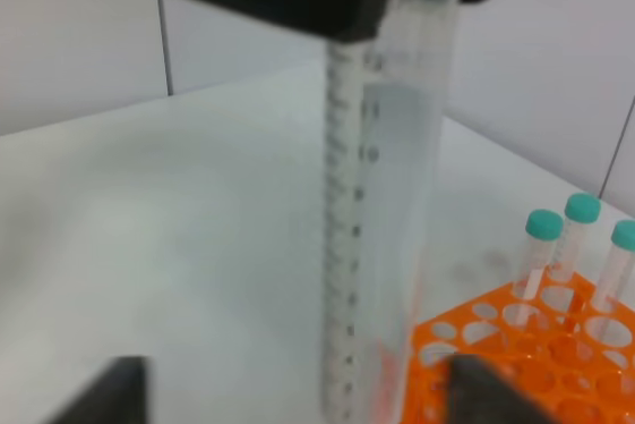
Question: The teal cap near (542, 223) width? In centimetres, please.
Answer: 2.1 cm.

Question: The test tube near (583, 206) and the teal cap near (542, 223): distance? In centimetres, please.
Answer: 4.0 cm.

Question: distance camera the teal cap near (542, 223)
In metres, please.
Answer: 0.435 m.

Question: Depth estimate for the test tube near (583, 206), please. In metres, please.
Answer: 0.452 m.

